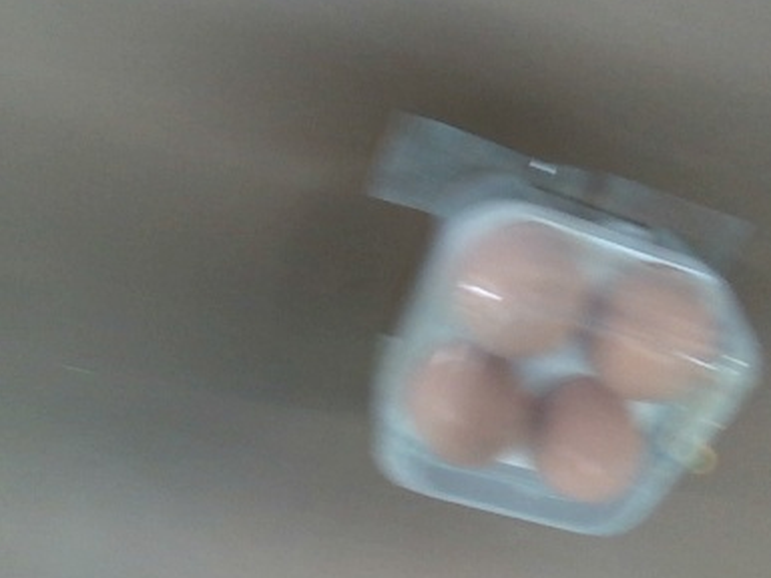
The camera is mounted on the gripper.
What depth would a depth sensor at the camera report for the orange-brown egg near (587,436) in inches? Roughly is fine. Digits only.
11
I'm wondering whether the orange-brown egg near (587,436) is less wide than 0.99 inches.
nope
